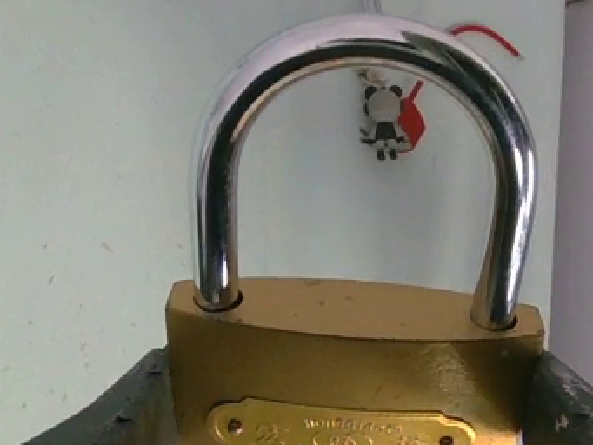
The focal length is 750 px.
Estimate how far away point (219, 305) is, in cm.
13.0
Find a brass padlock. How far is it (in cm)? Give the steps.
Position in the image: (348, 383)
Endpoints: (197, 270), (522, 270)
Apparent size = 522 - 197 = 325 px
Actual size ~ 5.5 cm
Depth = focal length * actual size / apparent size = 750 * 5.5 / 325 = 12.7 cm
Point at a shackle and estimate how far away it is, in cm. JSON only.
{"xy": [353, 40], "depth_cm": 10.5}
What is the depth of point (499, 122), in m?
0.110
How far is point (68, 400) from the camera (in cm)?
39.5
